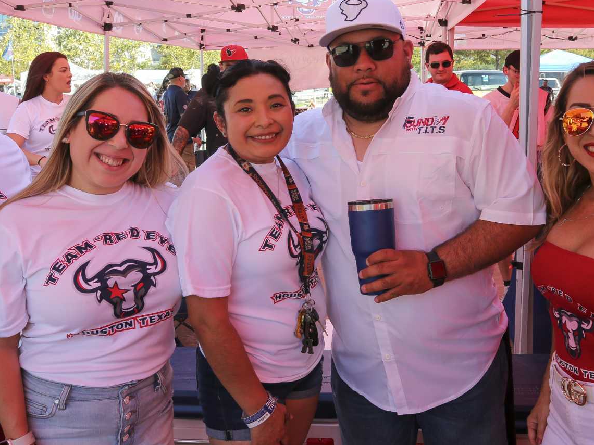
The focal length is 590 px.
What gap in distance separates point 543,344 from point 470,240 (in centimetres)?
236

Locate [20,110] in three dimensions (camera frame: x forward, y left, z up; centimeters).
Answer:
(502, 233, 95)

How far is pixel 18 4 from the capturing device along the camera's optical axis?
21.4 feet

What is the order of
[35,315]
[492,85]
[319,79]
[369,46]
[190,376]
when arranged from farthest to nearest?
[492,85]
[319,79]
[190,376]
[369,46]
[35,315]

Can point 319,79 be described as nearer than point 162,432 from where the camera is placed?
No

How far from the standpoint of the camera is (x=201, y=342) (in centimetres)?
184

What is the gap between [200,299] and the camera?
5.80 ft

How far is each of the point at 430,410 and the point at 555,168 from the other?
0.97m

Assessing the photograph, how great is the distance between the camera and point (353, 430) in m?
2.29

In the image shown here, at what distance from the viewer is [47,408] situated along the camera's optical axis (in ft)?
5.80

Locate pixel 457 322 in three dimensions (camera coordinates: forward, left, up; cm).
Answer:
(211, -57, -35)

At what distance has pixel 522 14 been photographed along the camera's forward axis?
3.37 m

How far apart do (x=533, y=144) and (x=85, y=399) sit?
9.43 feet

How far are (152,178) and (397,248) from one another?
887 mm

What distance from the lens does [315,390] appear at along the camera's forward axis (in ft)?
6.78

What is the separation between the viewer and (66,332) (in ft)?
5.73

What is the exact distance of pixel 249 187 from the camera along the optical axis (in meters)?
1.89

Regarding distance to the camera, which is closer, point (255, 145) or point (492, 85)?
point (255, 145)

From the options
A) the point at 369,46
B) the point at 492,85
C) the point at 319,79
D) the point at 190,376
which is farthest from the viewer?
the point at 492,85

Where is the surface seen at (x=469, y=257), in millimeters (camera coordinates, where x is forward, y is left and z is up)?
(2023, -590, -117)

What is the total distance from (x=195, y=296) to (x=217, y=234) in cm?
19

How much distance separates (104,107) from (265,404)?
1.04 metres
